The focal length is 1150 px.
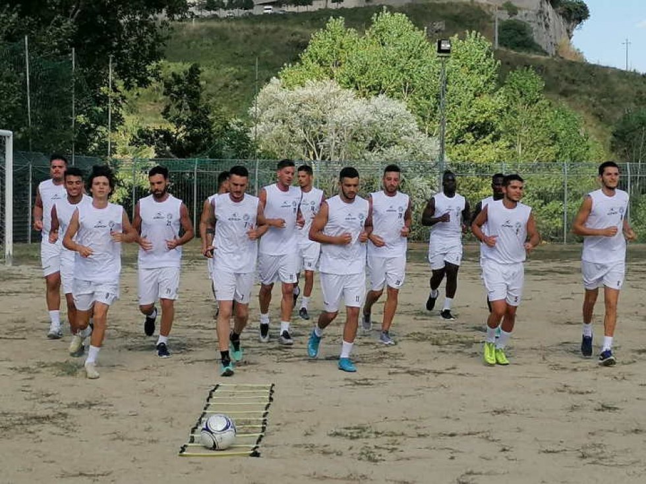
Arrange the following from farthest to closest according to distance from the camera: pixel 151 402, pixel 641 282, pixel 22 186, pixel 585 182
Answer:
1. pixel 585 182
2. pixel 22 186
3. pixel 641 282
4. pixel 151 402

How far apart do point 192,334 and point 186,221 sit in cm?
272

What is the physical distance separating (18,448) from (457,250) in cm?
942

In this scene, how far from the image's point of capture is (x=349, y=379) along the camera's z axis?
38.0 feet

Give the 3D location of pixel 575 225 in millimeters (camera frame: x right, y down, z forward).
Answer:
(2827, -185, 12945)

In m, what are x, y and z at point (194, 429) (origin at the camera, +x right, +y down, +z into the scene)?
(-1.01, 1.48, 9.10)

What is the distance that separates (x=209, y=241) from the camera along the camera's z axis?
1215 cm

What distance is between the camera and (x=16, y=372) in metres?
11.9

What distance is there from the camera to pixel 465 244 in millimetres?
38375

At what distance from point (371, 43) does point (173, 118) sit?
25.4 metres

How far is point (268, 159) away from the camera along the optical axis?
4400 centimetres

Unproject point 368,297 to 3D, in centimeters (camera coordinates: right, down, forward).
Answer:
(58, 71, 1481)

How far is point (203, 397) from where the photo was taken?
10.5 metres

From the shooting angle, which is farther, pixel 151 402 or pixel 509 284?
pixel 509 284

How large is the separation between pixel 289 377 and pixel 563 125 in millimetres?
55756

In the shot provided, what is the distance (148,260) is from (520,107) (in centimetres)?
5521

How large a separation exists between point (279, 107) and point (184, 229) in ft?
140

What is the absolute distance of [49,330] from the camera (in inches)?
597

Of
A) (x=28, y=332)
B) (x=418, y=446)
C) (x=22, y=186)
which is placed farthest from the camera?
(x=22, y=186)

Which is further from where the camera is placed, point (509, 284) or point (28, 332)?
point (28, 332)

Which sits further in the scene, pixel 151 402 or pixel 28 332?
pixel 28 332

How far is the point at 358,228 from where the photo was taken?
12.2 metres

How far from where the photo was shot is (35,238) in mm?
33219
